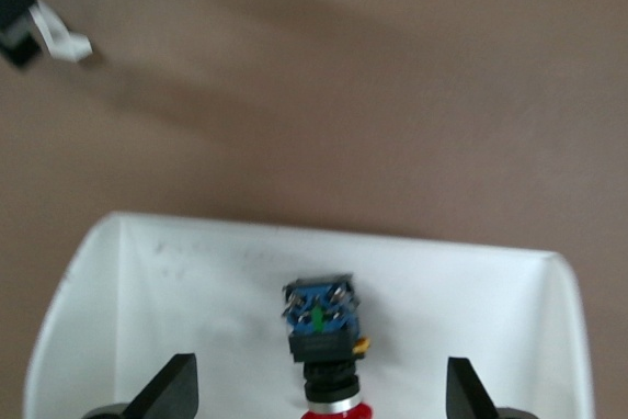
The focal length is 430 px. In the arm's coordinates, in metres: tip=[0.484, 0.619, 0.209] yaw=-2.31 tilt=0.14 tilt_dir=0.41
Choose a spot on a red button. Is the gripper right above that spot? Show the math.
Red button: pixel (326, 369)
Where the gripper would land: (352, 304)
Error right in the image ~ -0.014 m
Error up in the image ~ -0.035 m
Image right, in the arm's axes = (cos(yaw), sin(yaw)) = (cos(-2.31), sin(-2.31)) = (-0.674, -0.739)
Image up, in the arm's axes = (-sin(yaw), cos(yaw)) = (0.739, -0.674)
Move = error right * image right + error up * image up = -0.014 * (-0.674, -0.739) + (-0.035) * (0.739, -0.674) = (-0.016, 0.034) m
New position = tip + move = (0.484, 0.619) + (-0.016, 0.034) = (0.468, 0.653) m
Distance to move = sqrt((-0.016)**2 + 0.034**2) = 0.038 m
Lined up (within 0.02 m)? 0.038 >= 0.02, so no
